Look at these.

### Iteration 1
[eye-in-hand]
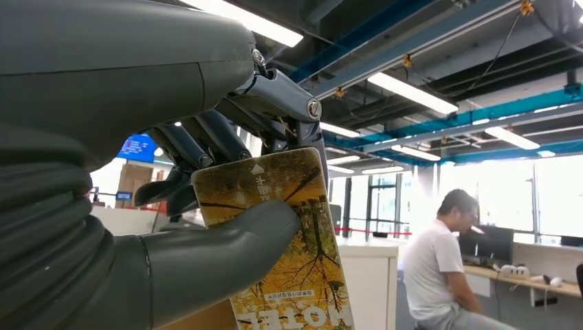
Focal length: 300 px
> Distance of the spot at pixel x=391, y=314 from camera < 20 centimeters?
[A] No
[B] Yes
A

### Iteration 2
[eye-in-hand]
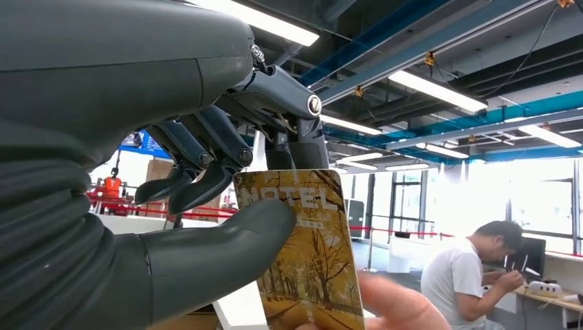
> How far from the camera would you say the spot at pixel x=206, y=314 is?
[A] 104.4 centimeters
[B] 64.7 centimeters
B
